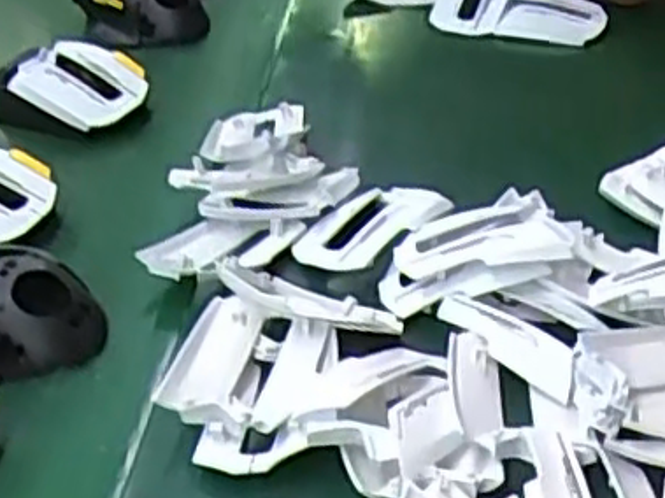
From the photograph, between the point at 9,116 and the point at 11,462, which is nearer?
the point at 11,462

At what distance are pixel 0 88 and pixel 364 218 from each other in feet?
0.897

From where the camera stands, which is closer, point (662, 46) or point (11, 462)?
point (11, 462)

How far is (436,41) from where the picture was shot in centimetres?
74.6

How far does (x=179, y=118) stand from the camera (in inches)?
28.09

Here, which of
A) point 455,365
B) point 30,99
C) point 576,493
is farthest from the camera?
point 30,99

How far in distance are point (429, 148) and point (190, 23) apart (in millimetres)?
216

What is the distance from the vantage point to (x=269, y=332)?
46.7 cm

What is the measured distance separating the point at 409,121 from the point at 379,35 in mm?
78

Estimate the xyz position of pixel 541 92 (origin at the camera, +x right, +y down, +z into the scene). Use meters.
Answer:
(0.152, -0.115, 0.750)

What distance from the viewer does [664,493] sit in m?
0.377

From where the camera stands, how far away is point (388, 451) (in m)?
0.388

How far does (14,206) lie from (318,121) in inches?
8.57

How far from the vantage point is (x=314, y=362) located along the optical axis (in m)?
0.444

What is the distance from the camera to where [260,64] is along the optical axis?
2.689 feet

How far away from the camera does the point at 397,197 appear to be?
54.9 centimetres

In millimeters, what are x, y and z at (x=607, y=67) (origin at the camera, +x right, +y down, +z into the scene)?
(198, -131, 738)

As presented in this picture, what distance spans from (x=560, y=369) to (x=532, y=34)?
1.228 feet

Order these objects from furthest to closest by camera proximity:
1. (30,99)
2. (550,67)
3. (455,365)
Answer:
(550,67) > (30,99) > (455,365)

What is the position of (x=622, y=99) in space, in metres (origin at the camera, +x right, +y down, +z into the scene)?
(0.212, -0.110, 0.747)

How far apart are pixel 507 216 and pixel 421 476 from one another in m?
0.156

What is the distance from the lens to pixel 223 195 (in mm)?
563
